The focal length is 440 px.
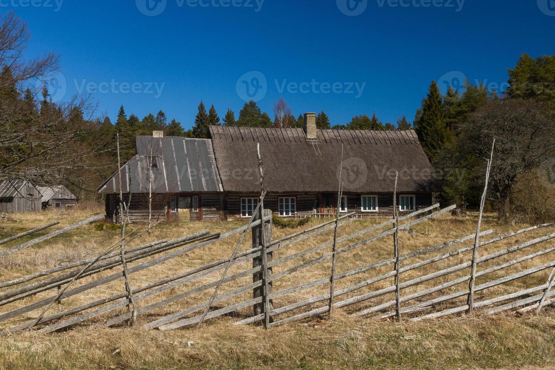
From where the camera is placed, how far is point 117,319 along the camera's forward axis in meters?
4.86

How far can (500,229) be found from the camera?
14648mm

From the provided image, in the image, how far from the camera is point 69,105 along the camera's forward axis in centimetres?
1258

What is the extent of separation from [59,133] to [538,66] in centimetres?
3950

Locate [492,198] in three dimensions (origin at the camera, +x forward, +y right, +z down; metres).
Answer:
(19.67, 9.69, 0.59)

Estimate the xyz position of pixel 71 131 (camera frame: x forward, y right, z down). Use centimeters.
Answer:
(1243, -586, -151)

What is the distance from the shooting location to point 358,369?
4020 mm

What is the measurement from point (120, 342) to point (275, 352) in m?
1.56

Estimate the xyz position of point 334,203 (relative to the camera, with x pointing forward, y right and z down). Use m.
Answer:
(22.16, 2.88, 0.95)

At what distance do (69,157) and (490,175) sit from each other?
51.9 feet

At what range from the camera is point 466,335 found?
468 centimetres

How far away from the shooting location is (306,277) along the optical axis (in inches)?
321

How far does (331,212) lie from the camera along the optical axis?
21.9m

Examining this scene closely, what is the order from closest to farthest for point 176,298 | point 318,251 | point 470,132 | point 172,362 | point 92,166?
point 172,362, point 176,298, point 318,251, point 92,166, point 470,132

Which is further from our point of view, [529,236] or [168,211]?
[168,211]

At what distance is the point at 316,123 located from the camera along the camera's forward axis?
2415 inches

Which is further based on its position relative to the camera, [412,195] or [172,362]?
[412,195]

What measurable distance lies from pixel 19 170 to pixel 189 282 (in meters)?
9.17

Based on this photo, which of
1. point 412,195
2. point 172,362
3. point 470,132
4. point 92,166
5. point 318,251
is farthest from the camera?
point 412,195

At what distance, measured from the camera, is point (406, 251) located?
1095 centimetres

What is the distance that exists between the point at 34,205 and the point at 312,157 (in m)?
23.8

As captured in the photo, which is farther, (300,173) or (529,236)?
(300,173)

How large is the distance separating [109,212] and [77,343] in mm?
17930
